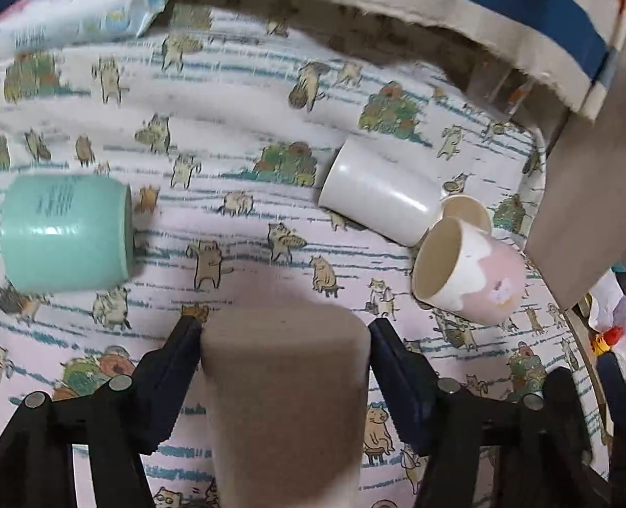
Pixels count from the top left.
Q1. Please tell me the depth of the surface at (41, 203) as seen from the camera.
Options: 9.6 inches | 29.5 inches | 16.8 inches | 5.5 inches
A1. 5.5 inches

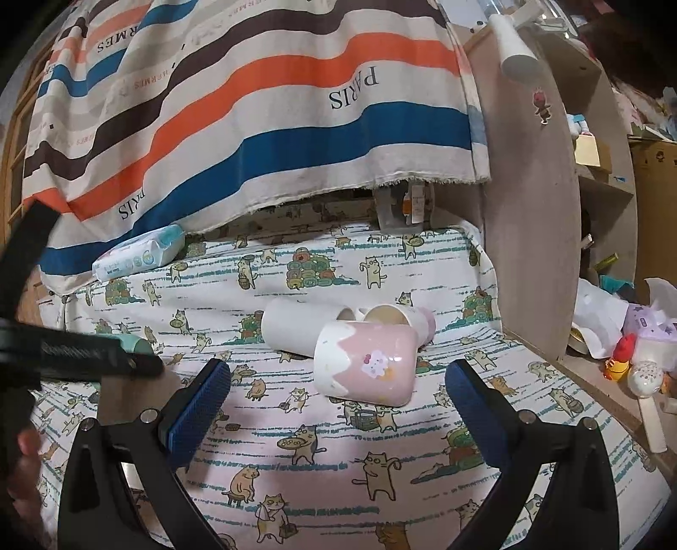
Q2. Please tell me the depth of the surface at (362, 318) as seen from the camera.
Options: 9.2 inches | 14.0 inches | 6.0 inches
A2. 14.0 inches

